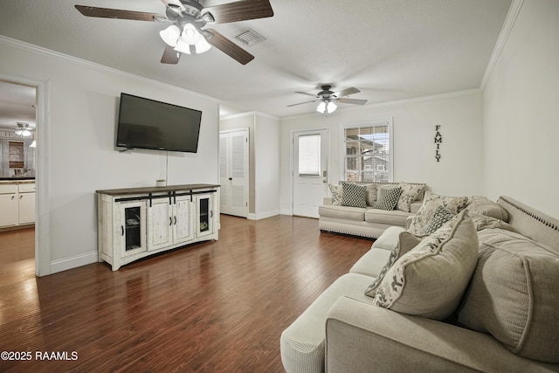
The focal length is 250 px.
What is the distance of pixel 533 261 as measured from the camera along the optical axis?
0.78 meters

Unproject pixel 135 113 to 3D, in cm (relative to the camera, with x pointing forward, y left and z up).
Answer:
(342, 193, 99)

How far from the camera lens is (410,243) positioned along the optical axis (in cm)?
126

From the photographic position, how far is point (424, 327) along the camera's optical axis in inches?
35.5

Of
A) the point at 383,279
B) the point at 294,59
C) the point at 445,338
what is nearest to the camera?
the point at 445,338

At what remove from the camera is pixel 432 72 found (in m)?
3.53

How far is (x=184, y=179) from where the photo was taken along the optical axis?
14.1 feet

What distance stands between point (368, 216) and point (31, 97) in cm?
611

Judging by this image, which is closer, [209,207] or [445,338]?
[445,338]

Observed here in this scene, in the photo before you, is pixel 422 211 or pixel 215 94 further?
pixel 215 94

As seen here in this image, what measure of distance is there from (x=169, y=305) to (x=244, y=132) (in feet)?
14.8

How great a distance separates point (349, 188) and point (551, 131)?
131 inches

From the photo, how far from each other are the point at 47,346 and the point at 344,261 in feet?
9.35

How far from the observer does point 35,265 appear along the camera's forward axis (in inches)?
117

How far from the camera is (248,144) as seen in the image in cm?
600

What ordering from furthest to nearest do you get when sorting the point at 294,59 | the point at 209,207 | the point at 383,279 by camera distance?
the point at 209,207 → the point at 294,59 → the point at 383,279

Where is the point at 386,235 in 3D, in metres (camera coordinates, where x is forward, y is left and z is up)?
(2.69, -1.13, -0.52)

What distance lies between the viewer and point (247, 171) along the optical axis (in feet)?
19.9

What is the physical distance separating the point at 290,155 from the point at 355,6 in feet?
14.5

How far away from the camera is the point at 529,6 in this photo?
1.78 meters

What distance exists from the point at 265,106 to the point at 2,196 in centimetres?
524

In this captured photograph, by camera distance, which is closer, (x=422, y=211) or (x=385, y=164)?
(x=422, y=211)

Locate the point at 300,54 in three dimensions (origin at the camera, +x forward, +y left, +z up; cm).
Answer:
(297, -25, 154)
